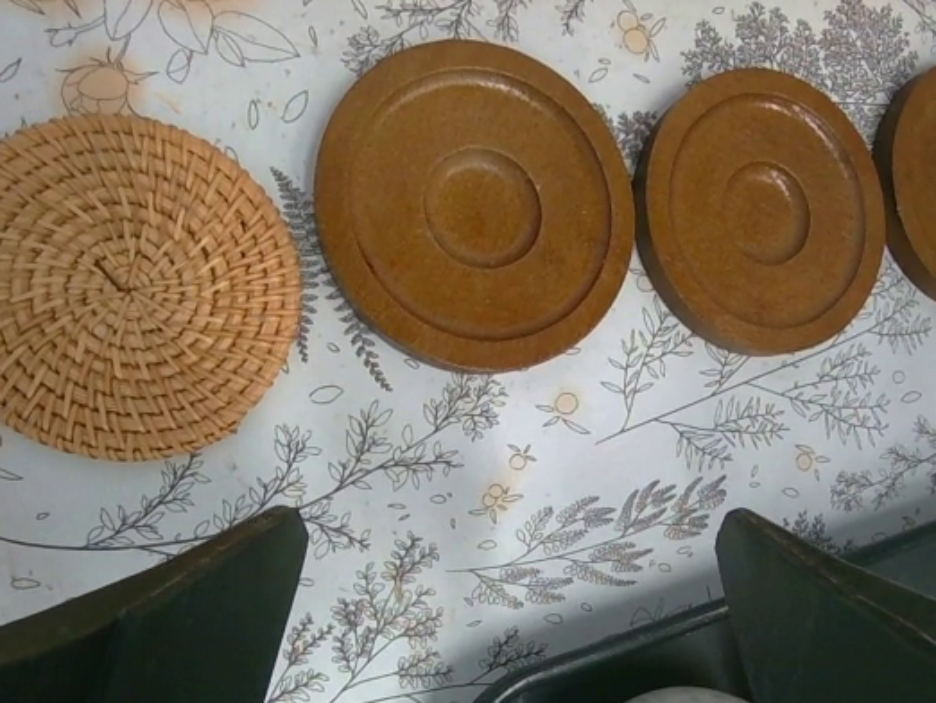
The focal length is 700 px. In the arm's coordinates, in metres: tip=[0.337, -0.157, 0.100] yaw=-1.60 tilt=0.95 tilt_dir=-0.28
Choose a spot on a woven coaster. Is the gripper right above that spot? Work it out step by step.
Woven coaster: at (124, 286)
Going straight down, the gripper lands at: (422, 497)
Offset right in the picture ≈ -0.089 m
Offset up in the picture ≈ 0.061 m
Picture right, in the arm's axes = (cos(yaw), sin(yaw)) = (cos(-1.60), sin(-1.60)) = (-0.029, -1.000)
Picture up, in the arm's axes = (-sin(yaw), cos(yaw)) = (1.000, -0.029)
Move = offset right · picture right + offset up · picture up = -0.089 · (-0.029, -1.000) + 0.061 · (1.000, -0.029) = (0.064, 0.087) m
New position = tip + move = (0.337, -0.157) + (0.064, 0.087) = (0.401, -0.070) m
Distance to move = √(0.064² + 0.087²) = 0.108 m
Lined up (within 0.02 m)? 0.108 ≥ 0.02, so no
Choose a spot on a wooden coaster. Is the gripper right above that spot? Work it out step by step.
Wooden coaster: at (476, 201)
Going straight down, the gripper lands at: (422, 497)
Offset right in the picture ≈ 0.015 m
Offset up in the picture ≈ 0.098 m
Picture right, in the arm's axes = (cos(yaw), sin(yaw)) = (cos(-1.60), sin(-1.60)) = (-0.029, -1.000)
Picture up, in the arm's axes = (-sin(yaw), cos(yaw)) = (1.000, -0.029)
Move = offset right · picture right + offset up · picture up = 0.015 · (-0.029, -1.000) + 0.098 · (1.000, -0.029) = (0.098, -0.018) m
New position = tip + move = (0.337, -0.157) + (0.098, -0.018) = (0.435, -0.175) m
Distance to move = √(0.098² + (-0.018)²) = 0.100 m
Lined up (within 0.02 m)? 0.100 ≥ 0.02, so no
